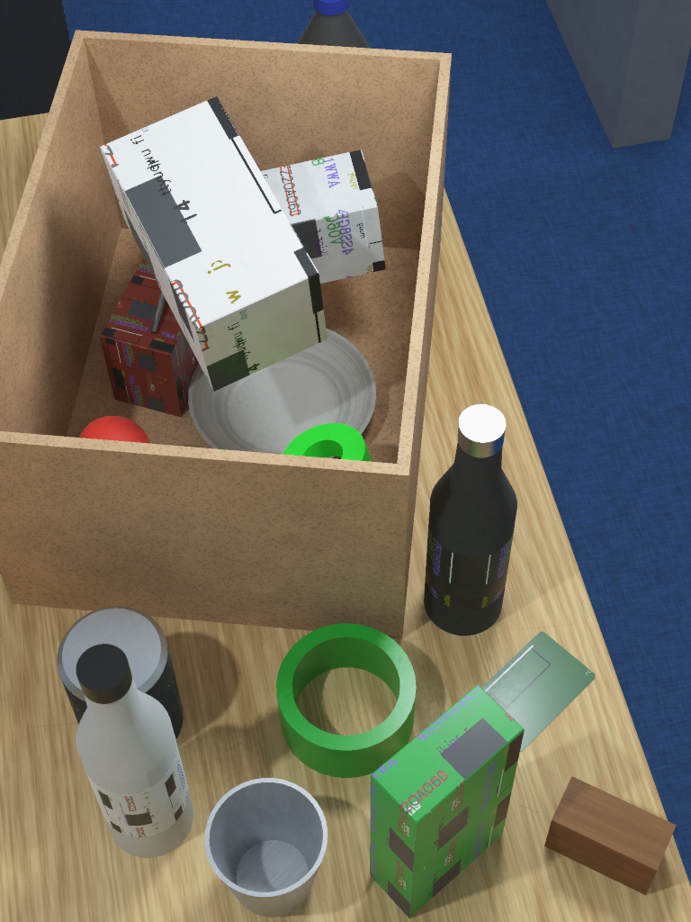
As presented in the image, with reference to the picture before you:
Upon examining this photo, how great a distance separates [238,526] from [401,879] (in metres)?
0.255

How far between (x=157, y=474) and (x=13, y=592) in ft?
0.726

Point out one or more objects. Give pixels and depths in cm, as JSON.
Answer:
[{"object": "card", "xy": [538, 684], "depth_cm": 108.8}, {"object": "bottle", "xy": [131, 757], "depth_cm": 89.5}]

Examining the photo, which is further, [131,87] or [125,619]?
[131,87]

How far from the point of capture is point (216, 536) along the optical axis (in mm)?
1017

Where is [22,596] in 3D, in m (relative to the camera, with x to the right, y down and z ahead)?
(-0.246, 0.103, 1.122)

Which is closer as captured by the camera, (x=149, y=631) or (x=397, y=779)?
(x=397, y=779)

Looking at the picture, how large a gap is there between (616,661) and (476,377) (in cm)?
89.1

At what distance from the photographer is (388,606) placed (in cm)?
107.3

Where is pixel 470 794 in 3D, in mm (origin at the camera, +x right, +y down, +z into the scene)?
(75, 201, 890)

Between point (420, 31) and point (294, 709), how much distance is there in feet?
6.612

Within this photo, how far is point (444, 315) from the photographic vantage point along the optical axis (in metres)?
1.291

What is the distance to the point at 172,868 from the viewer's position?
3.327 ft

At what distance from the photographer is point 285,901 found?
0.951 m

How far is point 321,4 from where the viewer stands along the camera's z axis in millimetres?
1219

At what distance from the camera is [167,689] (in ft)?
3.294

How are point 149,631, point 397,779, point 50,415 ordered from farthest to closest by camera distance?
point 50,415, point 149,631, point 397,779

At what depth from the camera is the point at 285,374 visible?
1247 millimetres
